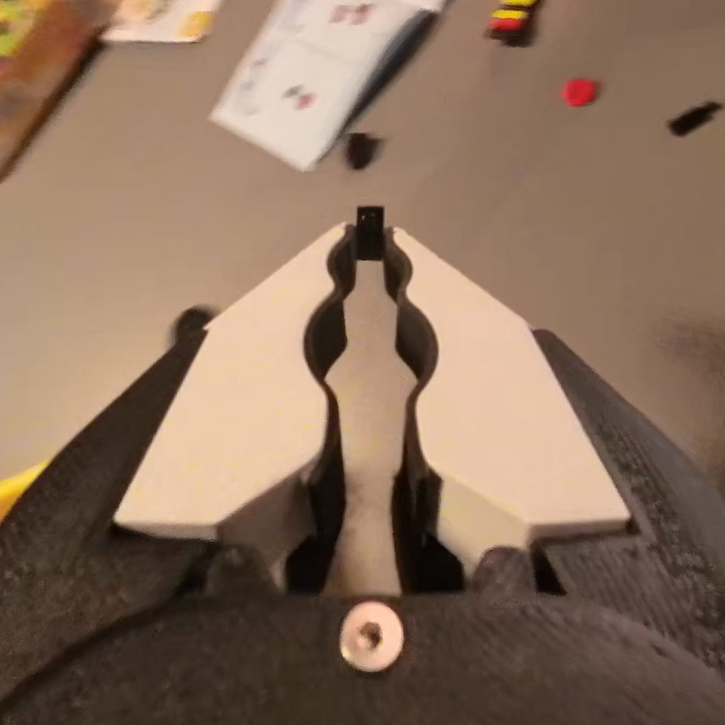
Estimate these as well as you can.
Please tell me the depth of pixel (183, 481) as seen from the camera. Measure in cm. Return JSON.
Answer: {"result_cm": 7.3}
Please tell me the depth of pixel (645, 378) as seen from the camera. Measure in cm. Return JSON.
Answer: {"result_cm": 22.0}
Please tell me the depth of pixel (654, 178) as seen from the camera. Measure in cm. Return JSON.
Answer: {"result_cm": 23.5}
Please tell me the depth of pixel (692, 512) as seen from the camera. Measure in cm. Return JSON.
Answer: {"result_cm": 6.8}
Please tell me the depth of pixel (318, 36) as seen from the camera. Measure in cm. Return JSON.
Answer: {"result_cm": 31.1}
